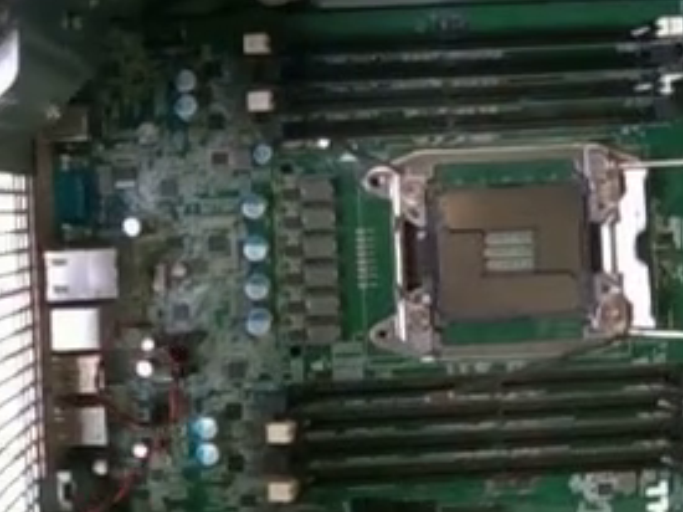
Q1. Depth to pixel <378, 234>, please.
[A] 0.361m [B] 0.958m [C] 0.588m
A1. [A]

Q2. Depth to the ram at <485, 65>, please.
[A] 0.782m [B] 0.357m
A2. [B]

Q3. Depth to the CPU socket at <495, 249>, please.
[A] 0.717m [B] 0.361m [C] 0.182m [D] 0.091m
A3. [B]

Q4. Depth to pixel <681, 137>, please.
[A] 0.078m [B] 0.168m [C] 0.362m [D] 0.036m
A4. [C]

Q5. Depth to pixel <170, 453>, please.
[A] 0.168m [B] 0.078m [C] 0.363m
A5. [C]

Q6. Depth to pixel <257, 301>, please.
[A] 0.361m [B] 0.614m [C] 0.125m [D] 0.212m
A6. [A]

